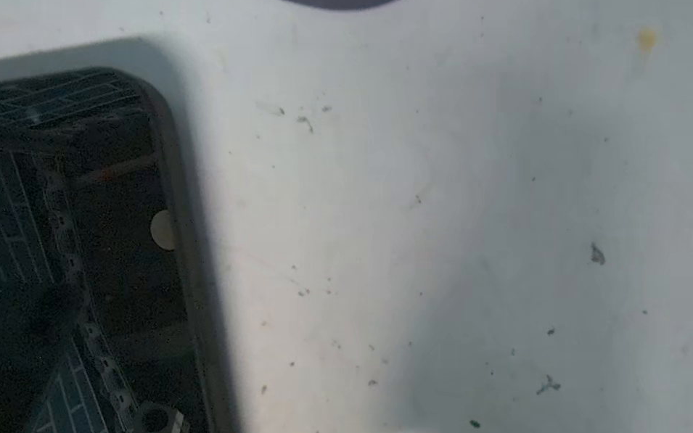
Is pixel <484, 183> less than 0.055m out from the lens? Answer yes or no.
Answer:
no
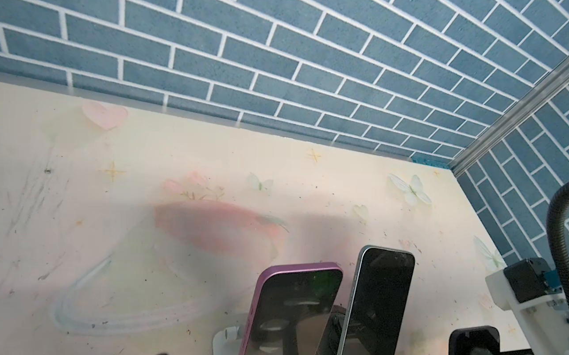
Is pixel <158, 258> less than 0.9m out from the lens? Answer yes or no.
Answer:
yes
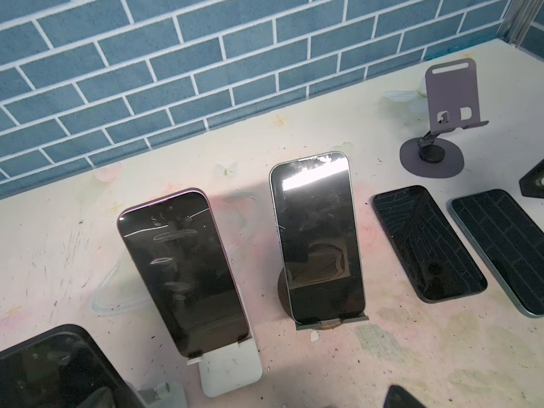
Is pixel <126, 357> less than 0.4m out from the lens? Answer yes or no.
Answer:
yes
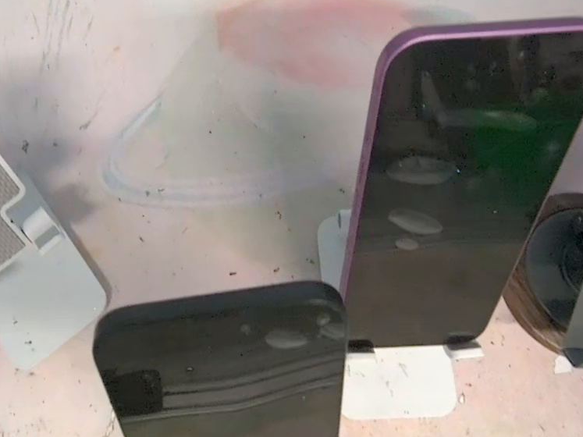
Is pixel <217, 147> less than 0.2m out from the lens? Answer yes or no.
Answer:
no
